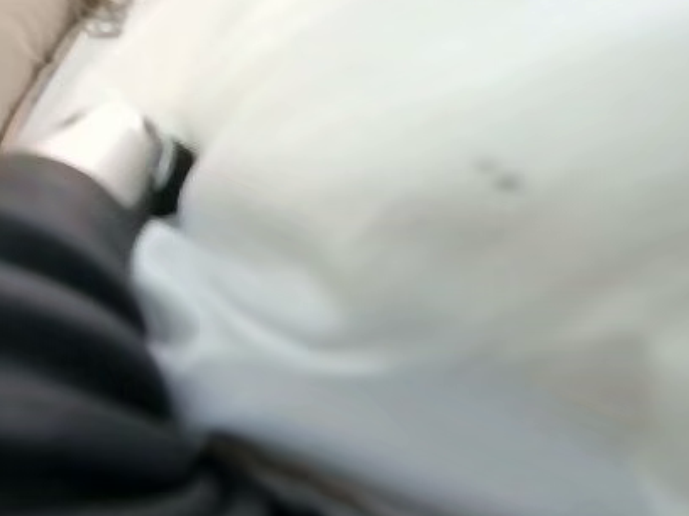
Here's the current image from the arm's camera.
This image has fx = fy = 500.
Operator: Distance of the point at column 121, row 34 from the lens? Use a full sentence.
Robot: The range from the camera to the point at column 121, row 34 is 70.2 cm.
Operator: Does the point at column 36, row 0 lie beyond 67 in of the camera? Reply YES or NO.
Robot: NO
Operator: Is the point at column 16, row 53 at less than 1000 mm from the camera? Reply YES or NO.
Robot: YES
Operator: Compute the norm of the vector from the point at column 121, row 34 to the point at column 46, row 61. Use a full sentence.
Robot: The point at column 121, row 34 and the point at column 46, row 61 are 12.9 cm apart.
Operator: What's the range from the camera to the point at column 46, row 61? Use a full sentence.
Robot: The point at column 46, row 61 sits 71.2 cm from the camera.
